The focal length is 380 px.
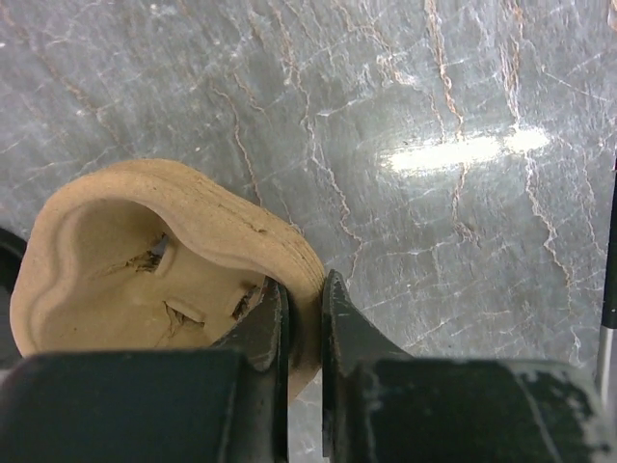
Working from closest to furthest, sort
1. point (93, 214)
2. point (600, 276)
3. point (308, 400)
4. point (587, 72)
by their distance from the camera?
point (93, 214), point (587, 72), point (600, 276), point (308, 400)

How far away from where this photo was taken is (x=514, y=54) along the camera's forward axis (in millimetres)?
148

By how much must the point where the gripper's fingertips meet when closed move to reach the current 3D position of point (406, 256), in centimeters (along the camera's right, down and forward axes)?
(4.6, -0.7, 3.4)

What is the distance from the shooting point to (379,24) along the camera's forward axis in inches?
5.83

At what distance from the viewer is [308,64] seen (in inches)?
6.11

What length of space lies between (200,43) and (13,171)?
0.370ft

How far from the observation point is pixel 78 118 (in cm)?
17.0

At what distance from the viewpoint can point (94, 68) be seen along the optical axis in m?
0.16

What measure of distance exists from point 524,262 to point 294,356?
12.4cm

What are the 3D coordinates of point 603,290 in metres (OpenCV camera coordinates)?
(0.141, 0.028, 0.183)

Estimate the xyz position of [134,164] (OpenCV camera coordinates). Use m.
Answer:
(-0.057, -0.022, 0.120)

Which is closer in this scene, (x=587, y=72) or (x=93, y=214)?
(x=93, y=214)

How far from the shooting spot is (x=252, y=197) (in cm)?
17.8

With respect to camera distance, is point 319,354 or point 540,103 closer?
point 319,354

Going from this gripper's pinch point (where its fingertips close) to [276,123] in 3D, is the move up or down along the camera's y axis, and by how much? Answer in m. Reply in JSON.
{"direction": "up", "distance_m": 0.066}

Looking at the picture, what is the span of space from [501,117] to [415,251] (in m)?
0.07

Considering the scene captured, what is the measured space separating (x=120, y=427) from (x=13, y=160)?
8.00 inches

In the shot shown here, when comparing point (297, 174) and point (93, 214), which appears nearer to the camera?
point (93, 214)

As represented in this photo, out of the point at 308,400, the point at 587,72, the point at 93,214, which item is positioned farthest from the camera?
the point at 308,400

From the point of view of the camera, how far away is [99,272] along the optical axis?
0.14m

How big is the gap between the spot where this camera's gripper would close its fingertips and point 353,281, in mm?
46

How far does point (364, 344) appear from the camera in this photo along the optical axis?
3.21 inches

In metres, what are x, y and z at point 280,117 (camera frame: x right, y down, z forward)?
(-0.015, -0.050, 0.164)

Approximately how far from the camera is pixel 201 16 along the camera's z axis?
15.1 cm

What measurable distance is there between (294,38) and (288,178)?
0.191 ft

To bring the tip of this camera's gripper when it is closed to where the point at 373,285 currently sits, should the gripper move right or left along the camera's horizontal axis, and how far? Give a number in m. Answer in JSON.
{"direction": "right", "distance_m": 0.032}
